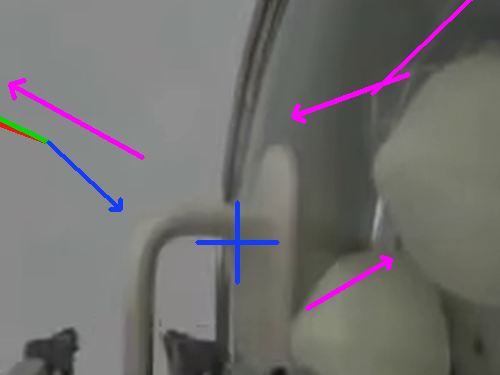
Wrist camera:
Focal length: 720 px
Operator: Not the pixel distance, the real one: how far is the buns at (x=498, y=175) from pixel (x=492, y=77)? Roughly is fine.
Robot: 31 millimeters
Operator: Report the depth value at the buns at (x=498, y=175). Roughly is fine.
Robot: 223 millimeters
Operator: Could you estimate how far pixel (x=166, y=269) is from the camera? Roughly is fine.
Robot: 540 millimeters
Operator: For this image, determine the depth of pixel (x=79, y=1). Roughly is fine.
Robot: 489 millimeters
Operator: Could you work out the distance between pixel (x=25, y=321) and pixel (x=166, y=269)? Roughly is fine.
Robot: 113 millimeters
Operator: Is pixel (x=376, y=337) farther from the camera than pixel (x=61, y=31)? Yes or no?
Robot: No
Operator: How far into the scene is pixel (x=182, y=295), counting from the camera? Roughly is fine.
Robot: 543 millimeters
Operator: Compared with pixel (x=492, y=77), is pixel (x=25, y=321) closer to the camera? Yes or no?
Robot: No
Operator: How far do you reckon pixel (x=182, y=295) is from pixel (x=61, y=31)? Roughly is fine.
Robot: 213 millimeters
